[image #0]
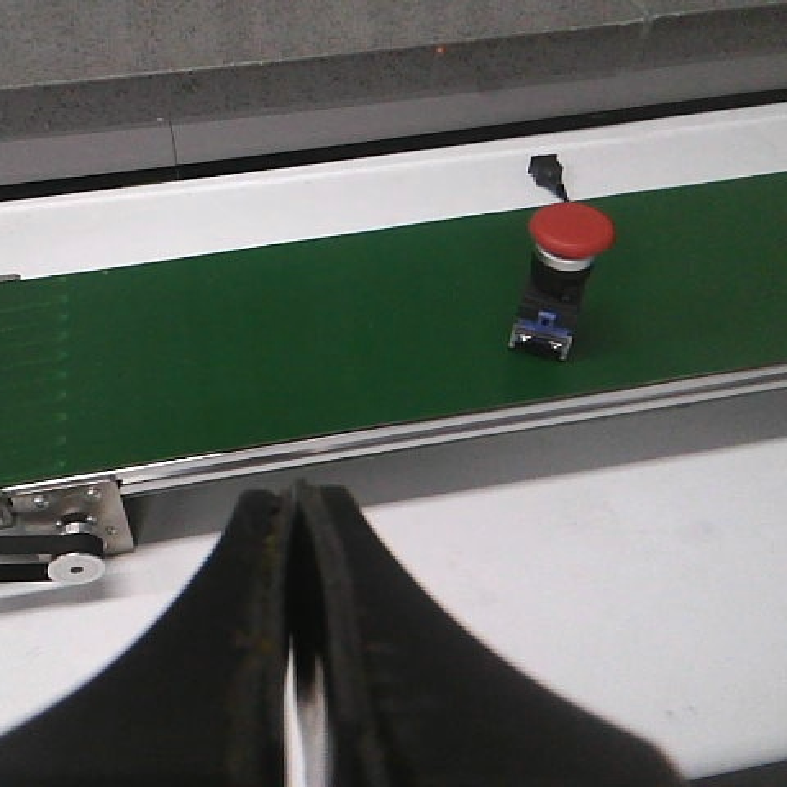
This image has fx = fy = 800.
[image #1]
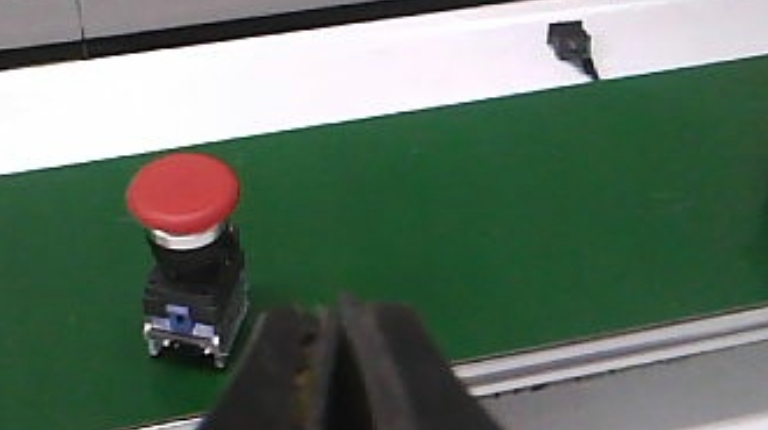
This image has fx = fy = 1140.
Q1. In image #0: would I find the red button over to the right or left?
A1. right

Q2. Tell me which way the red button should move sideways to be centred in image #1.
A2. right

